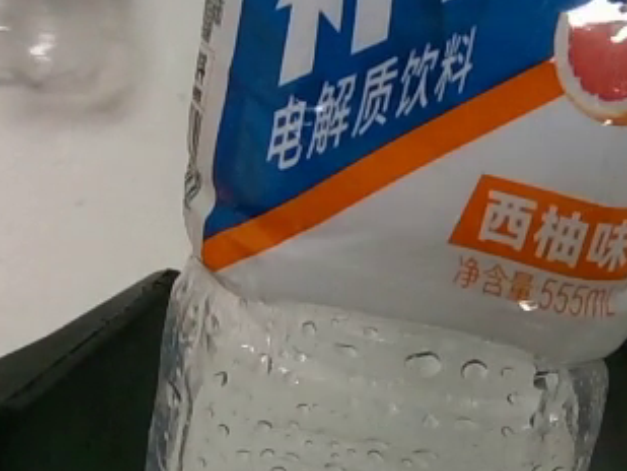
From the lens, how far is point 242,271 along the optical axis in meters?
0.10

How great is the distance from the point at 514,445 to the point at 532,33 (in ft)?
0.17

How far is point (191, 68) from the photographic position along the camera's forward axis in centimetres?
29.2

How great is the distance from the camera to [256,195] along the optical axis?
9.4cm

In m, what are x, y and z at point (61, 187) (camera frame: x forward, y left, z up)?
(0.317, 0.095, 0.019)

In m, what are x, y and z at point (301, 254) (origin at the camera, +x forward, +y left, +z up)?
(0.096, 0.001, -0.002)

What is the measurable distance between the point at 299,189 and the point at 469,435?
0.04 metres

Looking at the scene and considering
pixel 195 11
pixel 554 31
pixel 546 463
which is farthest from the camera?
pixel 195 11

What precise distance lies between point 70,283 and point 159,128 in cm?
7.2

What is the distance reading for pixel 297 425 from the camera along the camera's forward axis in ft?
0.35

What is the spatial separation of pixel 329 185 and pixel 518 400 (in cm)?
3.7

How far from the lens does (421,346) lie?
0.10 meters

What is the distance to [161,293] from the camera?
0.14 metres

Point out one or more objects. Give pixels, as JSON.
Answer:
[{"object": "large clear bottle", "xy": [416, 94]}]

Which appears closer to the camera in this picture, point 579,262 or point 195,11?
point 579,262

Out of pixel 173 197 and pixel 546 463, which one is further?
pixel 173 197

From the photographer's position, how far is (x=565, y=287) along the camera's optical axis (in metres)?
0.09

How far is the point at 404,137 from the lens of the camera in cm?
8.9
